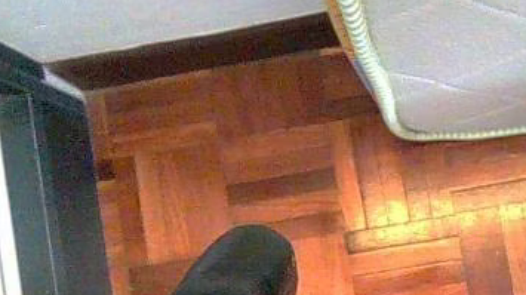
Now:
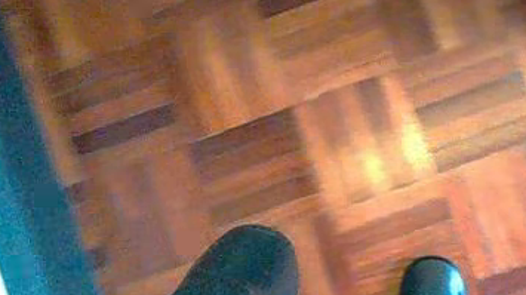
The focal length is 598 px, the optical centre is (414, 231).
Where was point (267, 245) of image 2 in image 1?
on the gripper
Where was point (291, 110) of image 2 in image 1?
out of view
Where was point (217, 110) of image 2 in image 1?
out of view
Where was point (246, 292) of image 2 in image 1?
on the gripper
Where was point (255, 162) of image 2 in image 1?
out of view
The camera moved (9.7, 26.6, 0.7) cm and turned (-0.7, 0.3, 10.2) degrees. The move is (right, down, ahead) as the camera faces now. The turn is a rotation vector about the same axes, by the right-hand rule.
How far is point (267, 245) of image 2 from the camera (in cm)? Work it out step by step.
Same point in image 1: it moves with the camera, so can't triangulate
Depth by eye ~ 9.3 cm
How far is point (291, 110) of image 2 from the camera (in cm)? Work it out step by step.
Same point in image 1: out of view, so can't triangulate
Depth by eye ~ 65.5 cm
